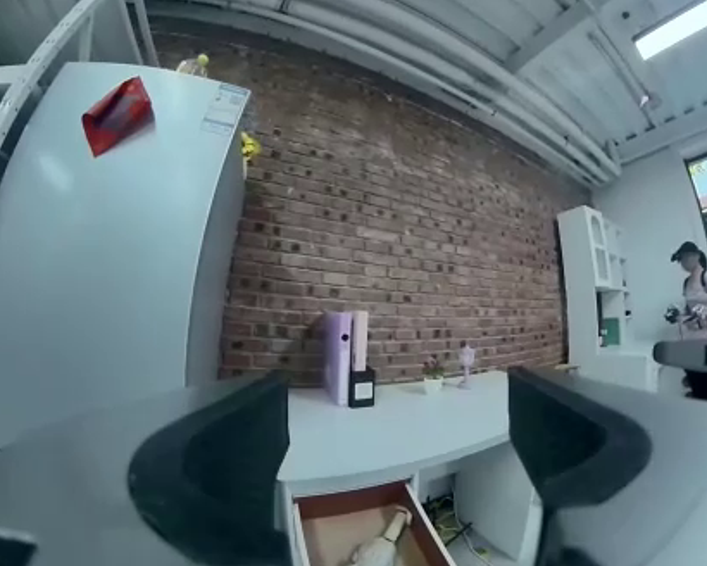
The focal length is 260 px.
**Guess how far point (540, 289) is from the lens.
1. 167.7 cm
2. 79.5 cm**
1

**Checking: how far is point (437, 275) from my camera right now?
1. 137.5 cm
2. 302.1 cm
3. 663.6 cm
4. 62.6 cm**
1

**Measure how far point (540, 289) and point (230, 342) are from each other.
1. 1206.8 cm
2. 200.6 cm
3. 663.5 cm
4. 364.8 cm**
2

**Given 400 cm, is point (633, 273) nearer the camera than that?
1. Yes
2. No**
1

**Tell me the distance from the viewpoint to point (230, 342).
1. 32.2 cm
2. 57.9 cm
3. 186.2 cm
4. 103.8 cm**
4

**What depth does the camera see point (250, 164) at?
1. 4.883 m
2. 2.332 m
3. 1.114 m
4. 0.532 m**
3

